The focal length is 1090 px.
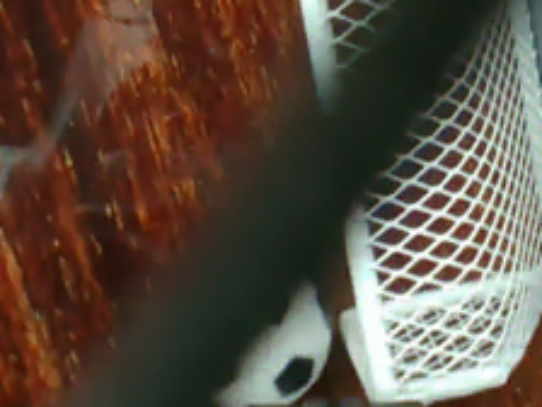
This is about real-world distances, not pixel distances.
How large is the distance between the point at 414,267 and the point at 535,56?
3.16 inches

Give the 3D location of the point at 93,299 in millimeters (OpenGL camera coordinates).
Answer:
(-43, -23, -273)

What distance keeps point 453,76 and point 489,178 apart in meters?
0.025

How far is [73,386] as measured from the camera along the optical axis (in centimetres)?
27.7

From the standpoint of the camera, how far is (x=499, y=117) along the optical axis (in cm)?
24.4

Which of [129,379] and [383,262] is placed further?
[129,379]

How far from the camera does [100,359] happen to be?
10.88 inches

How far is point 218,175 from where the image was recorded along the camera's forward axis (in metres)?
0.270

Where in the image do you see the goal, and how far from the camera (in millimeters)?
(463, 195), 215 millimeters

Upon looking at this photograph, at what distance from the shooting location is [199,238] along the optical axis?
10.73 inches

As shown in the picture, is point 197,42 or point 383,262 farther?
point 197,42

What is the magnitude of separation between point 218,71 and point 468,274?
8.4cm

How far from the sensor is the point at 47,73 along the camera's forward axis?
26.1cm

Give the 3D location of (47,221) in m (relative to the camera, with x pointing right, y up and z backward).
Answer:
(-0.053, -0.004, -0.269)

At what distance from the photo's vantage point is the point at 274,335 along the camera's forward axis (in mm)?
278

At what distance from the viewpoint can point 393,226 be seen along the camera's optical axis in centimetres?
21.0

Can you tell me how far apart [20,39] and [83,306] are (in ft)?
0.217

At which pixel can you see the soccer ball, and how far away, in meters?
[277, 374], 0.278 meters
